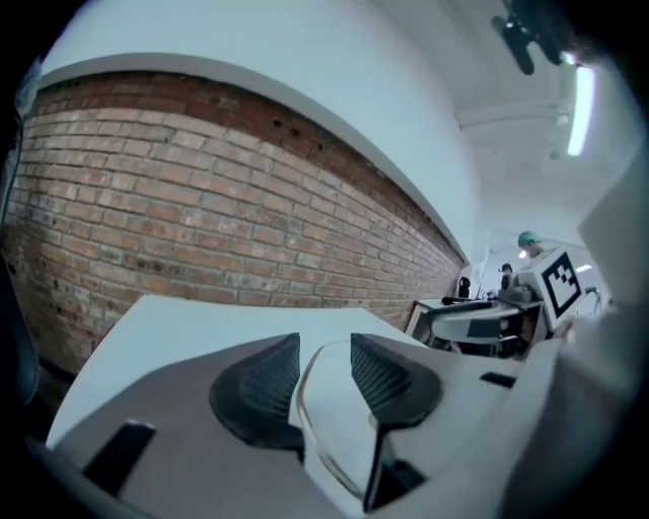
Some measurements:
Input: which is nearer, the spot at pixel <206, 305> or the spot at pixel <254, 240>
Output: Should be the spot at pixel <206, 305>.
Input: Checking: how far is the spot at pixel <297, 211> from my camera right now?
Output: 57.9 cm from the camera.
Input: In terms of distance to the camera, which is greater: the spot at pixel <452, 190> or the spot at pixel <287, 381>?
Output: The spot at pixel <452, 190>, by depth.
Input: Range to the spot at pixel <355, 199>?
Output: Looks like 71.1 cm.
